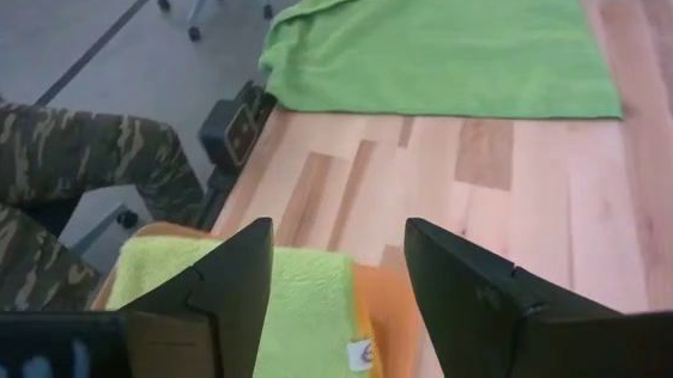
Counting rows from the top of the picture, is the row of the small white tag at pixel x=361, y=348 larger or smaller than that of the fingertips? Larger.
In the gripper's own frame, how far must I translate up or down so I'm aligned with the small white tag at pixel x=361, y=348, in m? Down by 0.112 m.
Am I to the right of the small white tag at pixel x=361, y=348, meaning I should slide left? no
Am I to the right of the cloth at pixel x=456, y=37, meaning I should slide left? no
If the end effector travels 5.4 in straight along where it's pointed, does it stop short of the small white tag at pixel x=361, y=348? no
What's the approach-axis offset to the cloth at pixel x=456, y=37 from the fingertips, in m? 0.371 m.
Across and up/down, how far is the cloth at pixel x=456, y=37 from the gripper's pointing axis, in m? Right by 0.166 m; up by 0.036 m.
